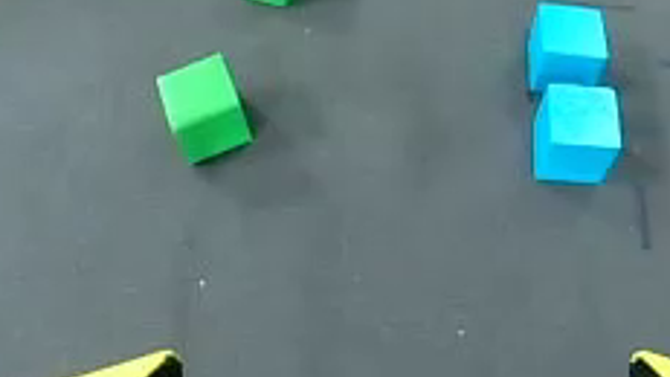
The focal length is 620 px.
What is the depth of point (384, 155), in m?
0.262
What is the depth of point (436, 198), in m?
0.252
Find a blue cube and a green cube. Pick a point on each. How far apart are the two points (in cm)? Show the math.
Blue cube: pixel (578, 117), depth: about 24.1 cm
Green cube: pixel (198, 97), depth: about 23.7 cm
Offset in the image plane: about 15.4 cm
Depth offset = 24.1 - 23.7 = 0.4 cm
Distance = sqrt(offset in the image plane^2 + depth offset^2) = sqrt(15.4^2 + 0.4^2) = 15.4 cm
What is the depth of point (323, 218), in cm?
24.5
